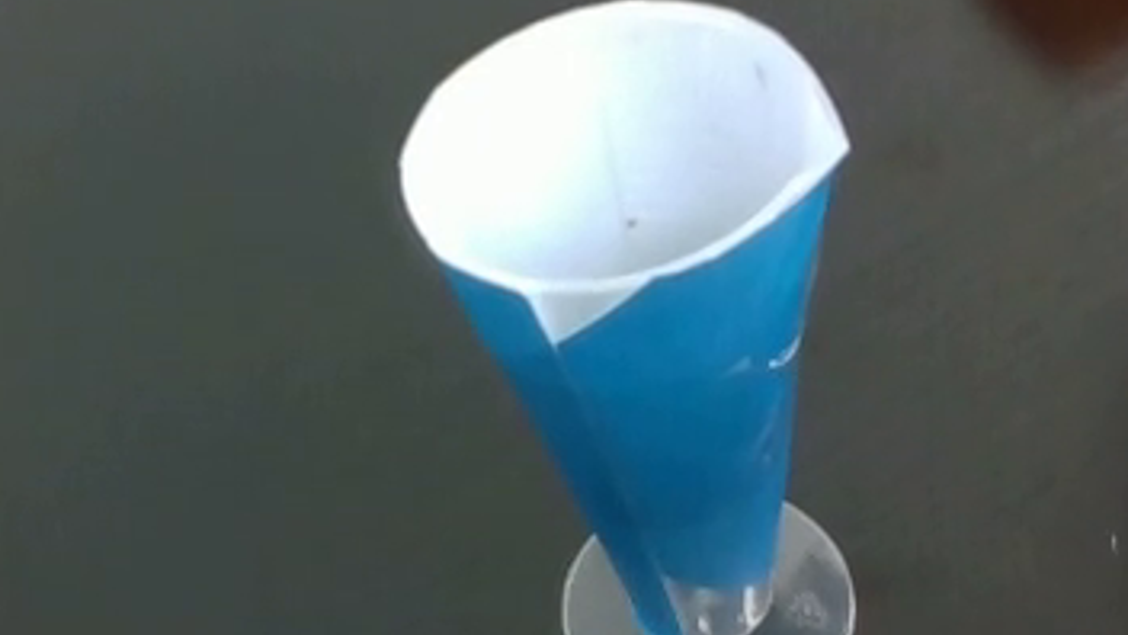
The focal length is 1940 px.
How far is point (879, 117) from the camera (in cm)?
43.6
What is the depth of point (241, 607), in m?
0.395
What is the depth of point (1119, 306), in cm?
38.6
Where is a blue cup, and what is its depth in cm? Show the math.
Position in the image: (616, 181)
Opposite edges: (520, 395), (822, 226)
Apparent span = sqrt((822 - 520)^2 + (395 - 226)^2) = 346 px
Physical span ≈ 5.1 cm
Depth = focal length * physical span / apparent span = 1940 * 5.1 / 346 = 28.6 cm
